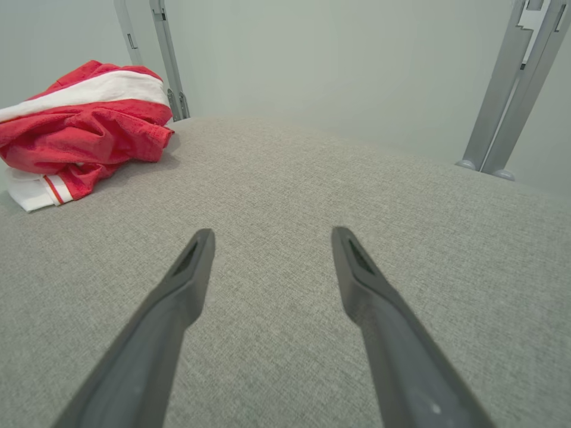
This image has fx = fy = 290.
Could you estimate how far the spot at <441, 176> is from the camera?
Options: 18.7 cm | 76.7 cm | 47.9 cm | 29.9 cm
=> 29.9 cm
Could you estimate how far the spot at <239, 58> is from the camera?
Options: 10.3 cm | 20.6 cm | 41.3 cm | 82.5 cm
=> 82.5 cm
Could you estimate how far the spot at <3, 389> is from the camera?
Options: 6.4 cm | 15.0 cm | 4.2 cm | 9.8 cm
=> 15.0 cm
